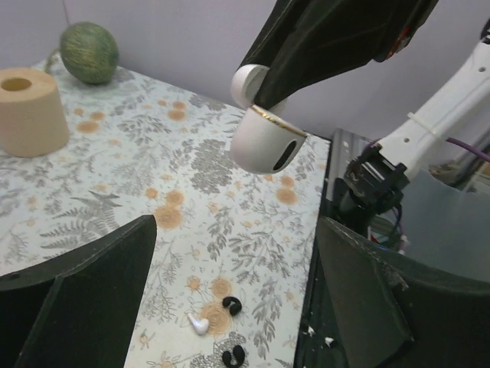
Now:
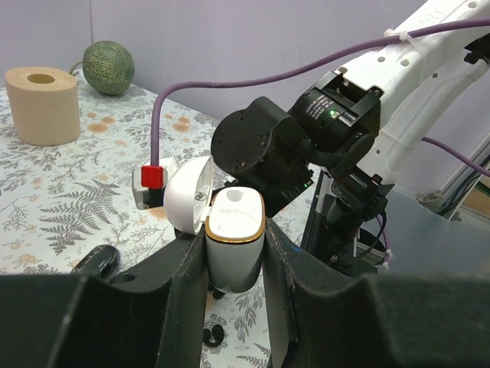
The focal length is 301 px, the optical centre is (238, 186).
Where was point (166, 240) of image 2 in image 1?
[176, 254]
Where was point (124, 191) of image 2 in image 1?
[125, 201]
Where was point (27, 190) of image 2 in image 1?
[22, 213]
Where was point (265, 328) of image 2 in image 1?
[285, 340]
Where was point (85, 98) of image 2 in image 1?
[69, 91]
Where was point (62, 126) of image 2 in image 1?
[48, 134]
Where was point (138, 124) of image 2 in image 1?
[130, 117]
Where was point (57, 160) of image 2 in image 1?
[49, 173]
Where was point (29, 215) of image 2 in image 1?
[29, 242]
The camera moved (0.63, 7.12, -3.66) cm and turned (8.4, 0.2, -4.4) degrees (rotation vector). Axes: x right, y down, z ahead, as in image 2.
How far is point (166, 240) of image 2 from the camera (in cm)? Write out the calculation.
Match in image 1: (176, 254)
Lens distortion: small
With the camera's turn undone = (176, 254) rotated by (-8.4, -0.2, 4.4) degrees = (165, 297)
Shift in y = 297 - 240 = 57 px
Pixels from centre = 297 - 186 = 111 px
Depth = (focal length * move down - pixels from centre * move ahead) / shift = (301 * 7.12 - 111 * (-3.66)) / 57 = (2143.12 - (-406.26)) / 57 = 2549.38 / 57 = 44.7 cm
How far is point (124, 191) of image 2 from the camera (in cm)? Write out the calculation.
Match in image 1: (125, 201)
Lens distortion: small
With the camera's turn undone = (125, 201) rotated by (-8.4, -0.2, 4.4) degrees = (119, 237)
Shift in y = 237 - 191 = 46 px
Pixels from centre = 237 - 186 = 51 px
Depth = (focal length * move down - pixels from centre * move ahead) / shift = (301 * 7.12 - 51 * (-3.66)) / 46 = (2143.12 - (-186.66)) / 46 = 2329.78 / 46 = 50.6 cm
